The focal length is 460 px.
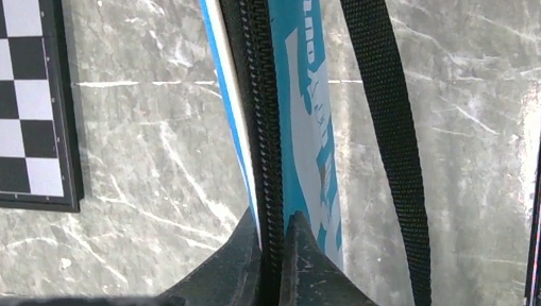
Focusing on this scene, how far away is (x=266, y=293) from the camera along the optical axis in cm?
9.1

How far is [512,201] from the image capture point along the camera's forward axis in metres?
0.34

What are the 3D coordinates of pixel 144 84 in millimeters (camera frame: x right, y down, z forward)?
(-110, -60, 413)

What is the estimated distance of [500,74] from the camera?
329 millimetres

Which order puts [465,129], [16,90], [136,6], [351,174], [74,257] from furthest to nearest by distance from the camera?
[74,257] > [16,90] > [136,6] > [351,174] > [465,129]

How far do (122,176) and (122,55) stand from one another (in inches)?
4.37

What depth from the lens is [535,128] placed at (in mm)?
329

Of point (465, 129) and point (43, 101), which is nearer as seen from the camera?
point (465, 129)

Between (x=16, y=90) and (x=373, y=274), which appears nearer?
(x=373, y=274)

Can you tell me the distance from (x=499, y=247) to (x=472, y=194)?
0.159 ft

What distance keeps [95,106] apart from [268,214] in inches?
14.41

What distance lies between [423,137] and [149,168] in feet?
0.80

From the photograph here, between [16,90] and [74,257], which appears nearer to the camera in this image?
[16,90]

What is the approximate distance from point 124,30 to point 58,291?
281mm

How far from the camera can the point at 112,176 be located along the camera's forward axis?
442 millimetres

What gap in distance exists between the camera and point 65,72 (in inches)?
16.54

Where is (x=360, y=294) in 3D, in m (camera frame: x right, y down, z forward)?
(0.016, 0.026, 0.081)

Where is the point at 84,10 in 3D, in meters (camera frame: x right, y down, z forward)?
(-0.162, -0.125, 0.415)

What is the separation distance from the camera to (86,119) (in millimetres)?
437

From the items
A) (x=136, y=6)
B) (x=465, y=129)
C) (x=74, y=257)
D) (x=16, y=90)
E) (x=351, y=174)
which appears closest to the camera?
(x=465, y=129)

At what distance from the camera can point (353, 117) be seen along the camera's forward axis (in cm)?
36.6

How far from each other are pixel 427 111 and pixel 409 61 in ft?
0.13

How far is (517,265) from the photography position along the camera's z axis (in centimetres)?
35.2
